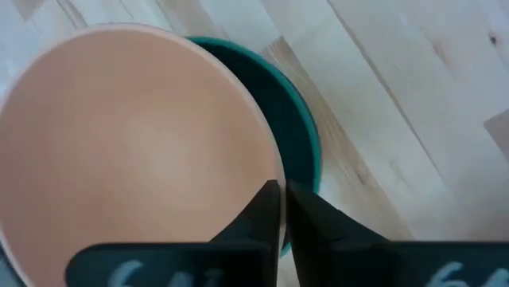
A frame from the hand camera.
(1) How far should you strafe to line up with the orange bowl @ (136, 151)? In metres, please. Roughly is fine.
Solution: left by 0.08 m
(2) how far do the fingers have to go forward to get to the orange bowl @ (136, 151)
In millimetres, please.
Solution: 33 mm
